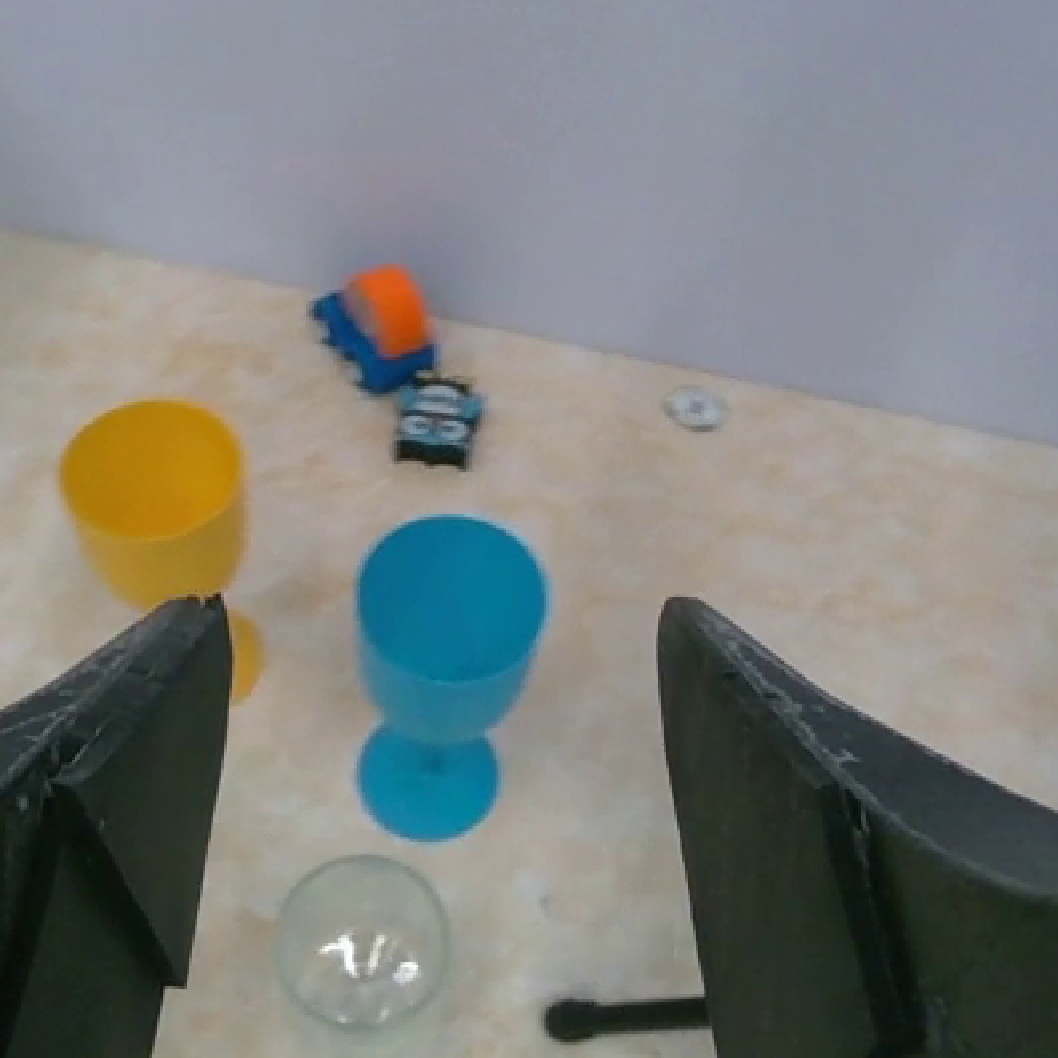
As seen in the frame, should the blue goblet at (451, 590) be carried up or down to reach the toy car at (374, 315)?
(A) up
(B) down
A
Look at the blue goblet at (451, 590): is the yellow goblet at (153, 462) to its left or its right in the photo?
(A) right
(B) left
B
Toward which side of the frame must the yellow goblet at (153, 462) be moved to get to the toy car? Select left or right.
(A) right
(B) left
A
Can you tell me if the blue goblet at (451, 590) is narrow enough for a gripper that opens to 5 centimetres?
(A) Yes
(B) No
B
